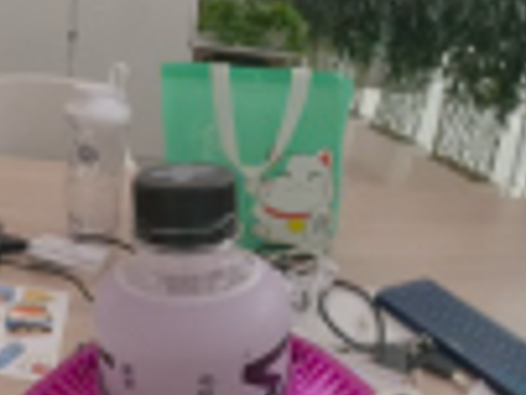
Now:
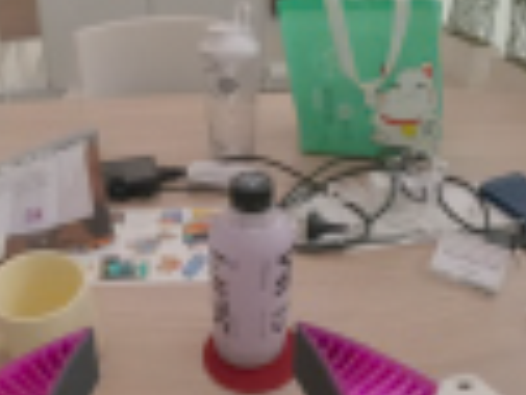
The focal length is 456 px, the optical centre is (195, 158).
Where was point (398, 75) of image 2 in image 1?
[288, 161]
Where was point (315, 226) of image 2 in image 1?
hidden
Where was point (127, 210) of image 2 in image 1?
out of view
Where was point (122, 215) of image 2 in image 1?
out of view
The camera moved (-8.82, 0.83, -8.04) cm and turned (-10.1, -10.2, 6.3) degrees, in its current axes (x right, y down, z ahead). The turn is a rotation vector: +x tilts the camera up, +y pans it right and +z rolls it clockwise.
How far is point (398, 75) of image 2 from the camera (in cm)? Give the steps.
In image 1: (288, 161)
Lens distortion: too large to triangulate
Depth: about 64.4 cm
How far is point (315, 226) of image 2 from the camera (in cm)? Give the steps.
In image 1: hidden, so can't triangulate
Depth: about 53.5 cm
